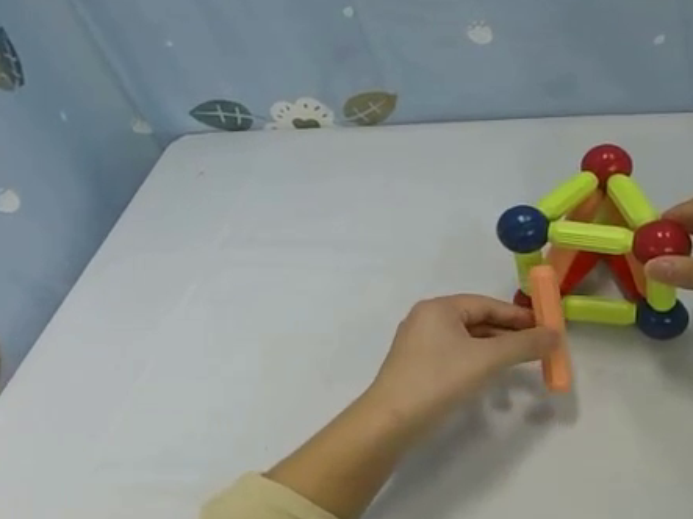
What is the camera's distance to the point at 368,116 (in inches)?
28.64

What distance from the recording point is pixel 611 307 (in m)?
0.49

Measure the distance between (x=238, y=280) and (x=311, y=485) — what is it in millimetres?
261

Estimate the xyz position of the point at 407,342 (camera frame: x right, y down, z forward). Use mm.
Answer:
(35, 51, 415)

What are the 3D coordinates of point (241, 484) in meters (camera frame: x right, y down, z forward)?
(-0.049, 0.119, 0.377)

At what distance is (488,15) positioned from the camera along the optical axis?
602 mm

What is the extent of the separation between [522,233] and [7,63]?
19.19 inches

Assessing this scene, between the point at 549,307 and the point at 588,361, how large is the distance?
0.08 metres

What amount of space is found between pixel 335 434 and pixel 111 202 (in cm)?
48.7

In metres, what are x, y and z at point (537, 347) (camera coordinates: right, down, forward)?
(0.113, 0.057, 0.427)

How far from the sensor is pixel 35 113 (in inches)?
26.70

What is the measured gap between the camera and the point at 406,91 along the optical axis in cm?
69.3

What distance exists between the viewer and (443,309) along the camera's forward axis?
0.43 meters

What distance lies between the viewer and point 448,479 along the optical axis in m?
0.46

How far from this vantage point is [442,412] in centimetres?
39.5

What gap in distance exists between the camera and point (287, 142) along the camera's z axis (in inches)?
29.64
